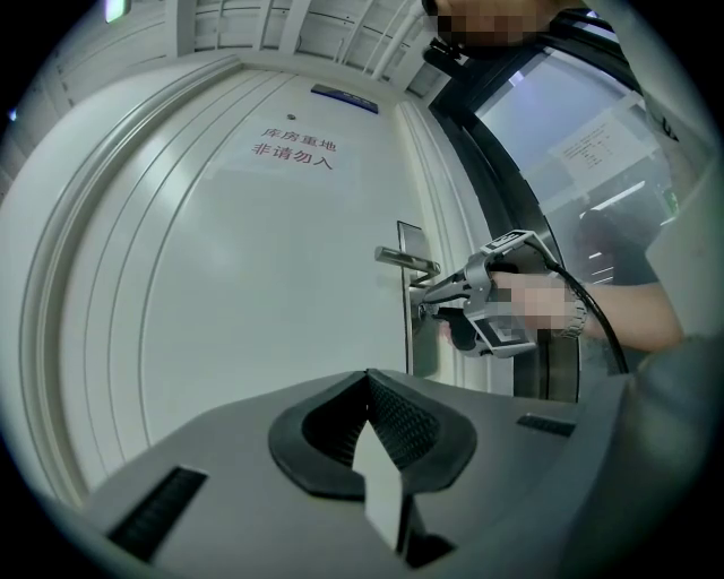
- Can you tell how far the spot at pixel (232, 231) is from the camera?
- 8.9 in.
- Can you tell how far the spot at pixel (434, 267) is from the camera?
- 11.0 in.
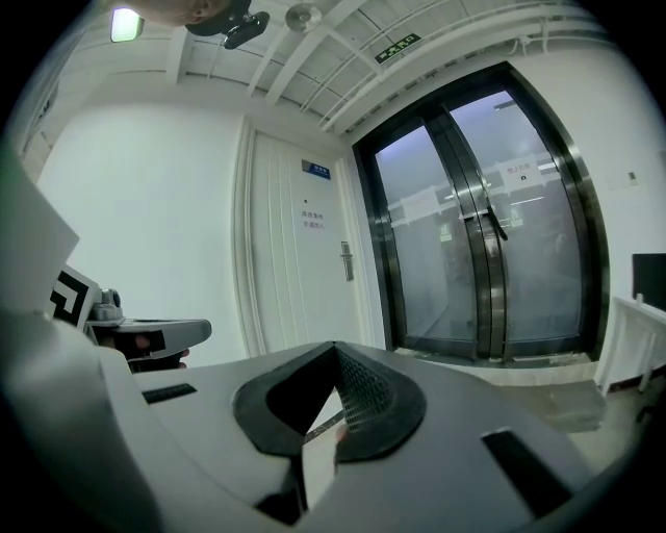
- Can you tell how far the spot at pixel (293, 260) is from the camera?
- 39.1 in.
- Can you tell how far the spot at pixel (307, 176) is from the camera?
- 45.4 in.
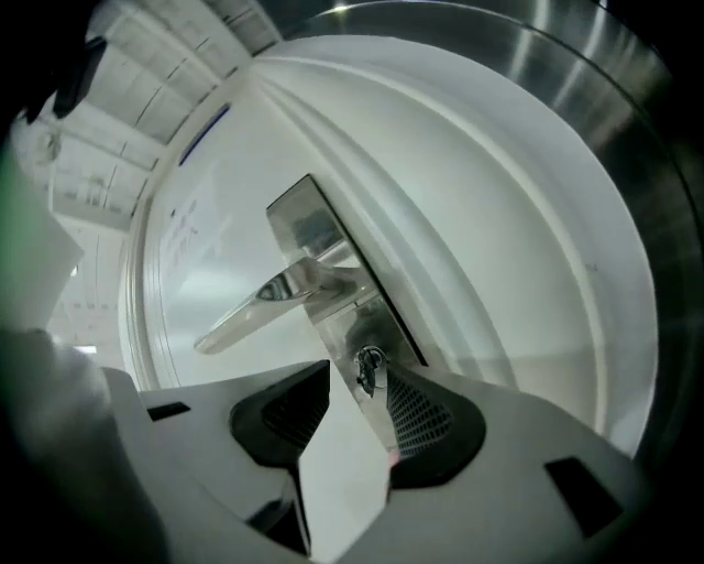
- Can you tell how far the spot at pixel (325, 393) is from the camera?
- 3.9 in.
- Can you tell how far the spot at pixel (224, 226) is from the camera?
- 8.2 in.
